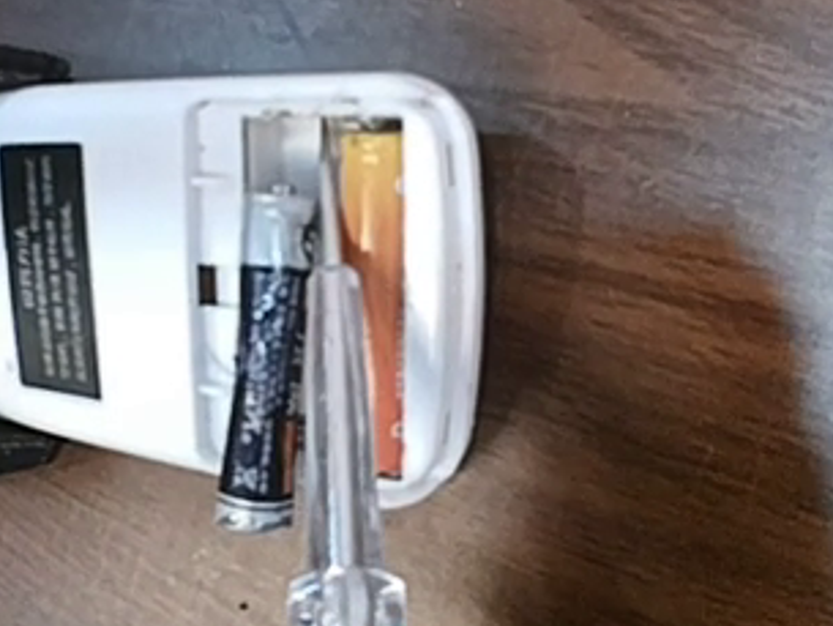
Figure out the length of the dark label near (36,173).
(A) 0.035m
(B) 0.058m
A
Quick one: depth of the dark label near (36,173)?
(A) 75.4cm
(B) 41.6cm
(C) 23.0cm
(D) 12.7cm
D
